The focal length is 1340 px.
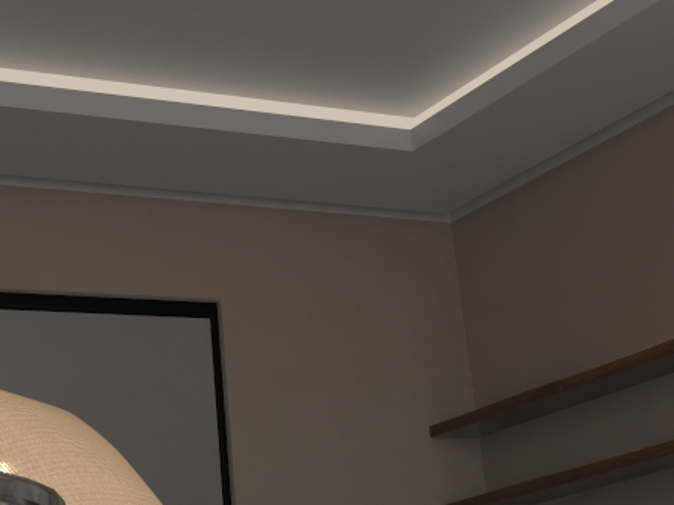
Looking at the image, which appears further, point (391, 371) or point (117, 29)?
point (391, 371)

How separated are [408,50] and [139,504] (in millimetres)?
3145

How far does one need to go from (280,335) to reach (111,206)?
83 cm

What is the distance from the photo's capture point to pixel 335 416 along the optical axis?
5.26 m

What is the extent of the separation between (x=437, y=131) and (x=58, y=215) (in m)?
1.45

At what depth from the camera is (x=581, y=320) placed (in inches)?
202

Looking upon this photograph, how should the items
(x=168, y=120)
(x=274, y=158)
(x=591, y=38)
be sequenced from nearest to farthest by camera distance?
(x=591, y=38), (x=168, y=120), (x=274, y=158)

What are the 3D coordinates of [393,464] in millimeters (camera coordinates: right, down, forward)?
(224, 844, 5295)

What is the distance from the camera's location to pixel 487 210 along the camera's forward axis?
565 cm

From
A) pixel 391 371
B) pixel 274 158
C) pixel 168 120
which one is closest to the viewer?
pixel 168 120

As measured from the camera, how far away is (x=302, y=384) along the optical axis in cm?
525

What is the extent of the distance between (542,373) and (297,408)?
975 millimetres

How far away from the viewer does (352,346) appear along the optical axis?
5.40 metres

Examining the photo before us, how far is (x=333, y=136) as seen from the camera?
4.93 meters

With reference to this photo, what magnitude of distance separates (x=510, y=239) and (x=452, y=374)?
24.1 inches

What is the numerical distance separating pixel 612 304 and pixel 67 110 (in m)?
2.11

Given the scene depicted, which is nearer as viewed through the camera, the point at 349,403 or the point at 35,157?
the point at 35,157

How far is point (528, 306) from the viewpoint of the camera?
5370 millimetres

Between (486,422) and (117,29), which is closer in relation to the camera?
(117,29)

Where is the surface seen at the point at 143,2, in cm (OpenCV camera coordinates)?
(-60, -78, 423)

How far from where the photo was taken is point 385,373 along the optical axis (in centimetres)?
542

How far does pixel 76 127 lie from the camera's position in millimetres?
4599

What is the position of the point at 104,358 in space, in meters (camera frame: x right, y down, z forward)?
(-0.87, 0.39, 4.99)
